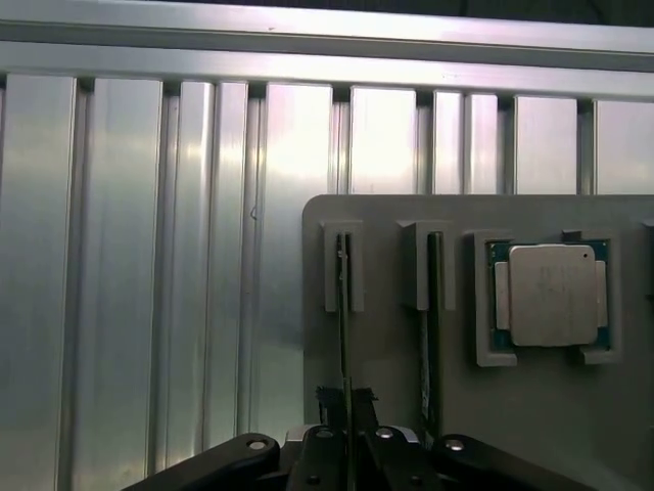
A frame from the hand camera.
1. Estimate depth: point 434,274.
Around 6.1in.
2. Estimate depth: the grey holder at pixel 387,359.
Around 7.0in.
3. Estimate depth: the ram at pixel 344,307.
Around 6.1in.
